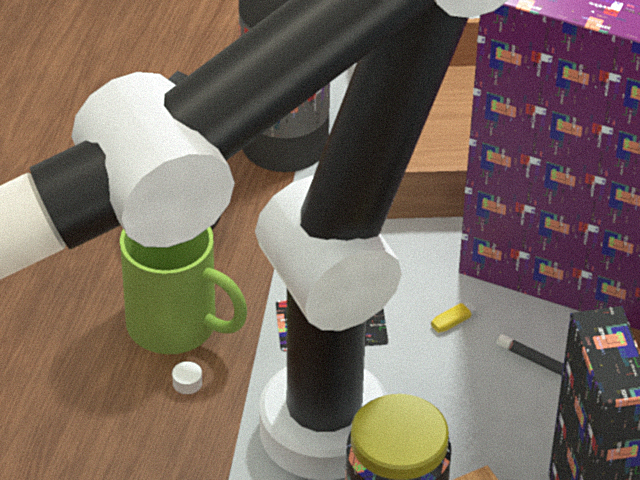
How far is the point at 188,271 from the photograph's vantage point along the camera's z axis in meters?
1.724

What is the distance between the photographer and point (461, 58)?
6.610ft

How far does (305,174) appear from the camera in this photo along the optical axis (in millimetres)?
1928

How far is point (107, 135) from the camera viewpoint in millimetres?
1384

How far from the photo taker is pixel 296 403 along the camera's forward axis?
5.506 ft

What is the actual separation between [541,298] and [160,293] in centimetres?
31.5

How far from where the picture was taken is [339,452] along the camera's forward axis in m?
1.677

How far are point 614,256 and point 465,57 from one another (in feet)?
1.055

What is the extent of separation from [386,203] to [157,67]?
533 mm

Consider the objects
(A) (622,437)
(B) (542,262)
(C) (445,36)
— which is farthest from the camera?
(B) (542,262)

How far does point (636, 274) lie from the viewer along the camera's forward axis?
1767 mm

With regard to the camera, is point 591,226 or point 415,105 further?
point 591,226

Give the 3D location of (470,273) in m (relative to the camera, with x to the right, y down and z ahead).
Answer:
(0.122, 0.027, 1.843)

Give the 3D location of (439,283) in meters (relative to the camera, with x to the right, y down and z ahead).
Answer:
(0.097, 0.035, 1.842)

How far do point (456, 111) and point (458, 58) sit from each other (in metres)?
0.060

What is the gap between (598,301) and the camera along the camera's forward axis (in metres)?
1.805

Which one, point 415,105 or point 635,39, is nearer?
point 415,105
